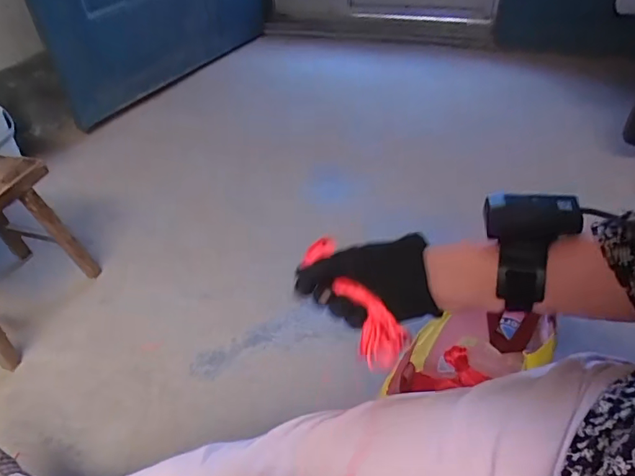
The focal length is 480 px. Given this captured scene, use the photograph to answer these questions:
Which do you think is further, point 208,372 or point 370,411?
point 208,372

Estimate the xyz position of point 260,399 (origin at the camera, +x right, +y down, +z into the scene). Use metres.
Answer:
(-0.111, 0.312, 0.895)

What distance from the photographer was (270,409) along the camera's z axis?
877 millimetres

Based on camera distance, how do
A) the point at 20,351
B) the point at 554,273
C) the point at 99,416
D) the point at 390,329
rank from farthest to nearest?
1. the point at 20,351
2. the point at 99,416
3. the point at 390,329
4. the point at 554,273

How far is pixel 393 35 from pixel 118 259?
1333 millimetres

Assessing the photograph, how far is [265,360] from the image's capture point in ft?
3.182

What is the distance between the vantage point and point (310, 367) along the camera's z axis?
93.5cm

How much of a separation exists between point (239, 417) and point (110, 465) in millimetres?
238

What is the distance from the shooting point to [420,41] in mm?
1892

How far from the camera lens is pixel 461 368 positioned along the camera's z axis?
2.707ft

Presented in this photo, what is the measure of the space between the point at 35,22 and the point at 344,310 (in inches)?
62.61

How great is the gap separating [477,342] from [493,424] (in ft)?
1.552

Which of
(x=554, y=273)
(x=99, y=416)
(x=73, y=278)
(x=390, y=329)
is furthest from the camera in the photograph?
(x=73, y=278)

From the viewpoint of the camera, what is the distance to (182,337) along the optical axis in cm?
99.6

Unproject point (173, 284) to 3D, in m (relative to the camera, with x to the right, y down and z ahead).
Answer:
(-0.343, 0.113, 1.112)

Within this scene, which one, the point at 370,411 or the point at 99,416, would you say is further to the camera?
the point at 99,416

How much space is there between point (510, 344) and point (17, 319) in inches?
40.81

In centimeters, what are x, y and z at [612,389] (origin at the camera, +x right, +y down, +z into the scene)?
(21.0, 10.9, 35.0)

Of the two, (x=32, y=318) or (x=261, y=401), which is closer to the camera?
(x=261, y=401)

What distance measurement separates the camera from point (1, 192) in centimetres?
92.2

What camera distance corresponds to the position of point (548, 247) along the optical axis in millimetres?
401

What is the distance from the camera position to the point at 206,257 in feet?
3.807

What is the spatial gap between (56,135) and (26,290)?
0.798 metres
